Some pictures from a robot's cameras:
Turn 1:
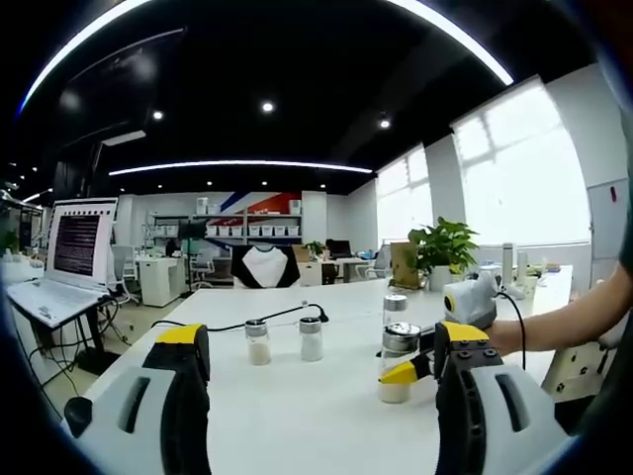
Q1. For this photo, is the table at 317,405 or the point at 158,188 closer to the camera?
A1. table at 317,405

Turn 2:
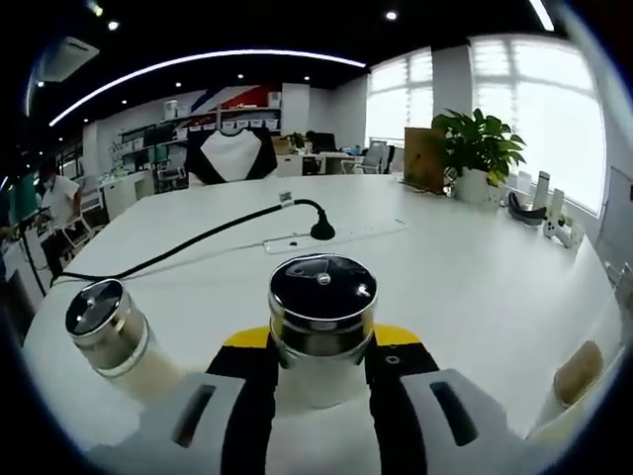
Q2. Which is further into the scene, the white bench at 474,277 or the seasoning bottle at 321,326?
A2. white bench

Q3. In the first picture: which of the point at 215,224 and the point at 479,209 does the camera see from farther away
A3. point at 215,224

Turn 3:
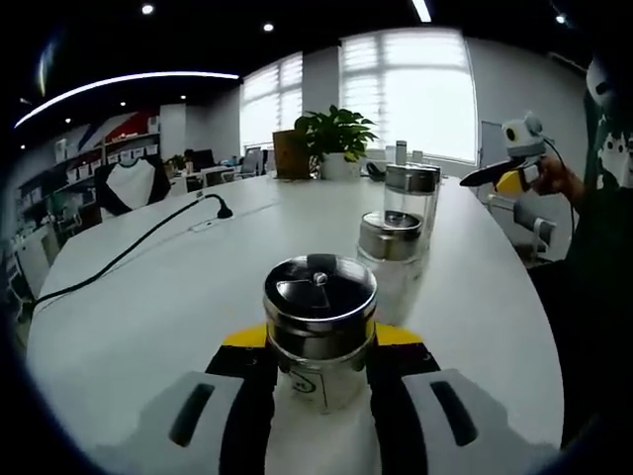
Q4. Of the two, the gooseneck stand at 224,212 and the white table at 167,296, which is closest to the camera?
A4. white table

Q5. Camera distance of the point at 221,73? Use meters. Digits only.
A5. 2.53

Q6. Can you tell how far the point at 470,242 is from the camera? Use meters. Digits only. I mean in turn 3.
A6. 0.30

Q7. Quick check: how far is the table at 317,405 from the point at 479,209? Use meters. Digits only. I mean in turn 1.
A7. 2.73

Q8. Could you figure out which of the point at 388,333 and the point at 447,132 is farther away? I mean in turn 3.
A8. point at 447,132

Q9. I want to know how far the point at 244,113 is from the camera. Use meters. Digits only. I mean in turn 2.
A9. 3.86

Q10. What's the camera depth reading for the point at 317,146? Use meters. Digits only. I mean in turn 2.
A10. 2.89

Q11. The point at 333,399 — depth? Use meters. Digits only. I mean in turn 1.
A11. 0.24

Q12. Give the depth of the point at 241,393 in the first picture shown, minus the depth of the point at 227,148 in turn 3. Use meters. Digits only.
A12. -3.79

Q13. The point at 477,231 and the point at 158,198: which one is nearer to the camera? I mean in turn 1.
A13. point at 477,231

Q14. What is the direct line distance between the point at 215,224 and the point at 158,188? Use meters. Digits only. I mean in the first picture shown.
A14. 2.21

